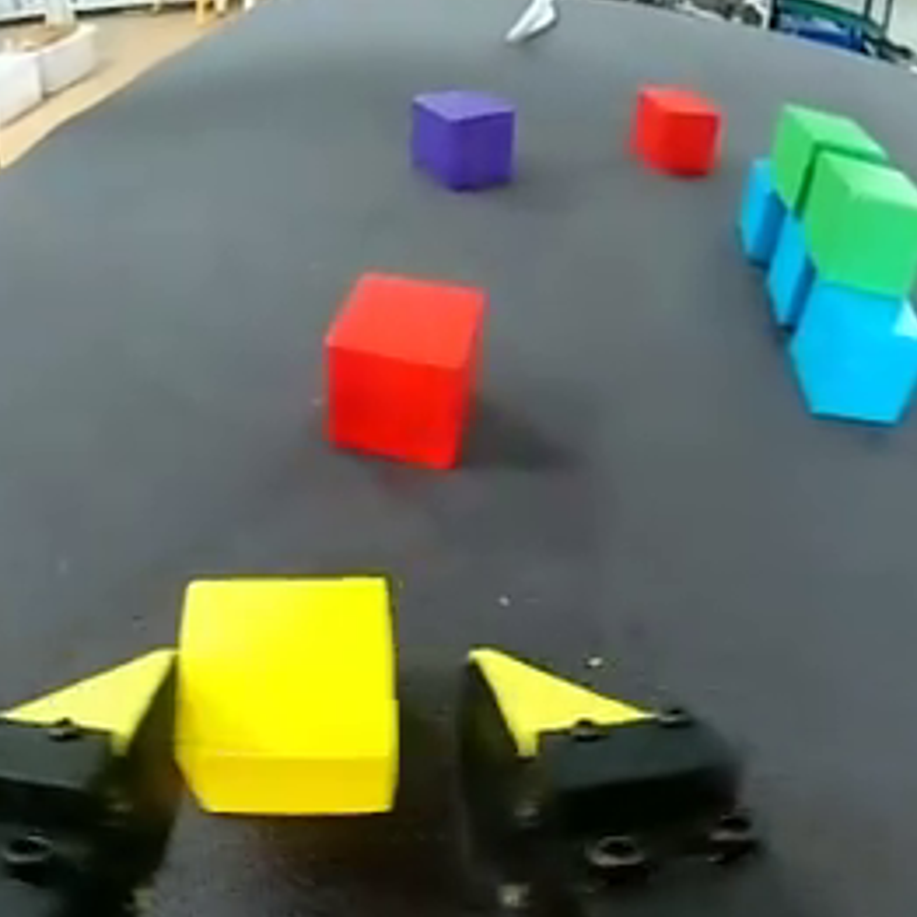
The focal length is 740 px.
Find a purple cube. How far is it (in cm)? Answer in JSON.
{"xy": [463, 131], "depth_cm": 26.4}
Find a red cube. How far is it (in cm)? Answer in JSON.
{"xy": [404, 334], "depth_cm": 15.7}
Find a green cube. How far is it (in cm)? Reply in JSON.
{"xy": [869, 225], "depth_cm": 15.9}
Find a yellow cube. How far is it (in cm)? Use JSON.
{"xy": [285, 726], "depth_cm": 8.6}
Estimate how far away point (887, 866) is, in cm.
8.6
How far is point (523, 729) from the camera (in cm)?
7.9
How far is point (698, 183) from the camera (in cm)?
28.8
